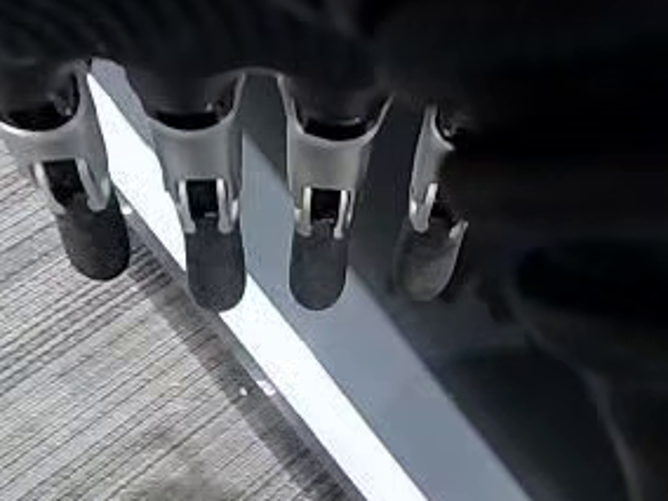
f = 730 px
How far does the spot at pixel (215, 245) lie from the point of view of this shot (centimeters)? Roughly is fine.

19 centimetres

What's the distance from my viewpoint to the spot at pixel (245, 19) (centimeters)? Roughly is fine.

8 centimetres

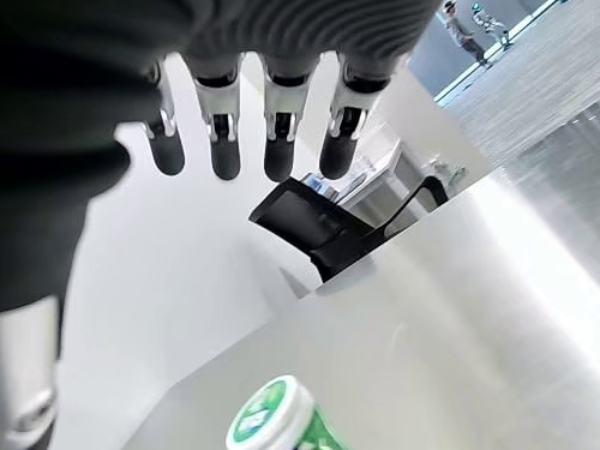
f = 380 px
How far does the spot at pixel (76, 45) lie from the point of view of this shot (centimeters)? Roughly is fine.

4 centimetres

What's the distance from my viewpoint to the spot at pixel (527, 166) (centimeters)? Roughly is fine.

50 centimetres

